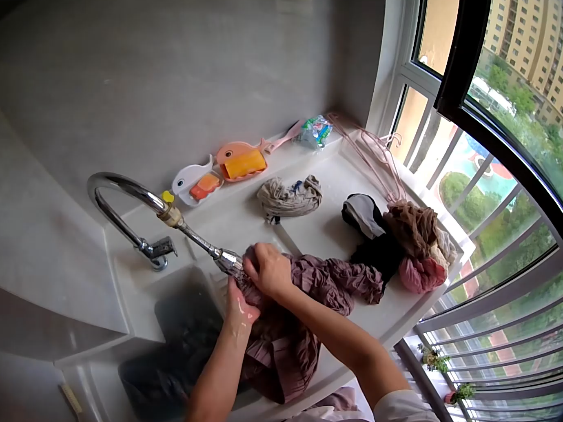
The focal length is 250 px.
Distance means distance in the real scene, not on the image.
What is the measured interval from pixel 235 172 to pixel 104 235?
43.6 cm

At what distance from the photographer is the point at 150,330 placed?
1.778 feet

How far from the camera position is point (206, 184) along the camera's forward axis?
0.655m

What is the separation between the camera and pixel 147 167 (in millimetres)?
572

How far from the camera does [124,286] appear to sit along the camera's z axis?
1.798 feet

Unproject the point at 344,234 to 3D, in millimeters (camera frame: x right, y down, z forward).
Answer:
(165, 60, 642)

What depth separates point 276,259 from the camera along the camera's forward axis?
20.19 inches

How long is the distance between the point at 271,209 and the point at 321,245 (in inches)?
6.42

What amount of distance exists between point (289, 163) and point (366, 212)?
0.267 meters

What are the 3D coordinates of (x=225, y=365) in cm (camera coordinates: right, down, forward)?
(-9.6, 30.1, 41.3)

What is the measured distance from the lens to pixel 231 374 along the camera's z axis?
40.5 cm

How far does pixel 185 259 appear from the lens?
64.8cm

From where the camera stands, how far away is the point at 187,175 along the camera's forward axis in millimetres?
628

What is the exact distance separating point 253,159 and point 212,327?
0.485 m

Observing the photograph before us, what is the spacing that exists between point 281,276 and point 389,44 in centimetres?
69.2

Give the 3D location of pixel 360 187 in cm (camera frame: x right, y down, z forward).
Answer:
(24.2, -6.9, 74.0)

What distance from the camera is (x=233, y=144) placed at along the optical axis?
2.222ft

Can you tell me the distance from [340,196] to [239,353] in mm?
494
